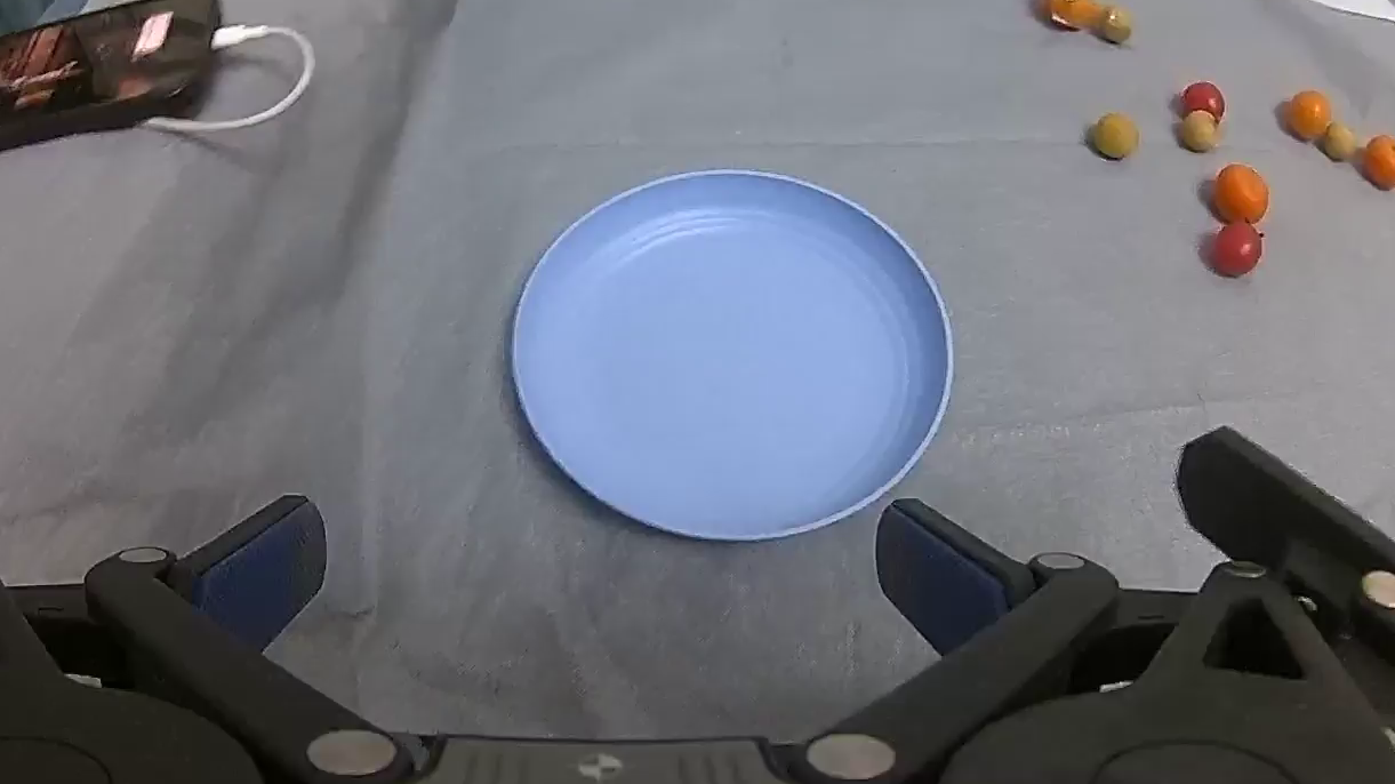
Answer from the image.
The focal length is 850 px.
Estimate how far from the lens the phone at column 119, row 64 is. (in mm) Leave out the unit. 306
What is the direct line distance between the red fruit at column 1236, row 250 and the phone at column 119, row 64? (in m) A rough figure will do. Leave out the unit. 0.56
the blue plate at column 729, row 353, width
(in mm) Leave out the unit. 197
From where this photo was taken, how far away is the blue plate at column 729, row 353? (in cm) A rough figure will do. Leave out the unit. 39
